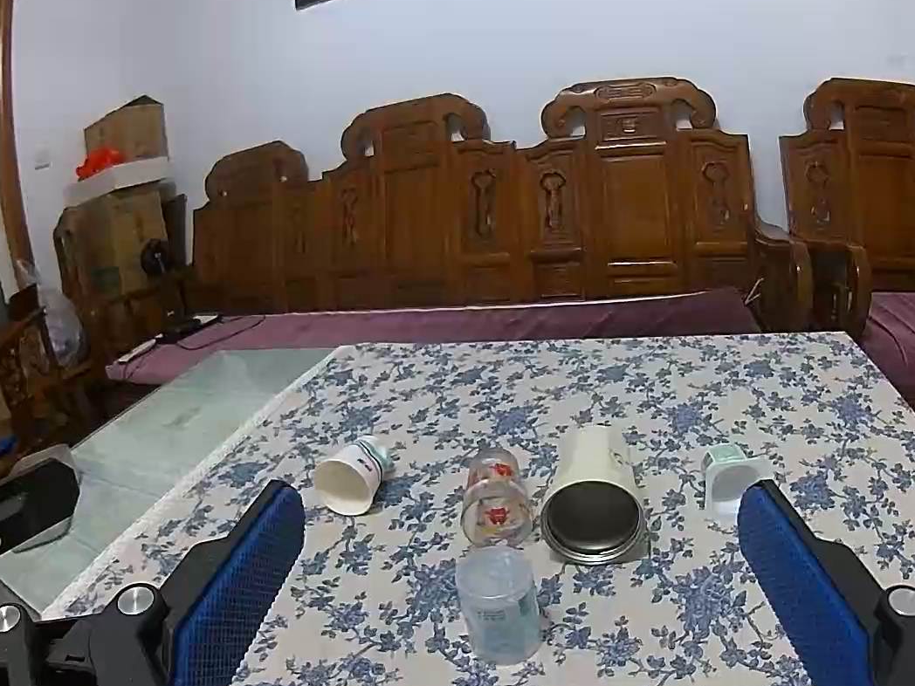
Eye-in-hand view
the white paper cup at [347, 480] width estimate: 6 centimeters.
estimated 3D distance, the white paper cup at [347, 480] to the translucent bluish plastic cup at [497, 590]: 27 centimeters.
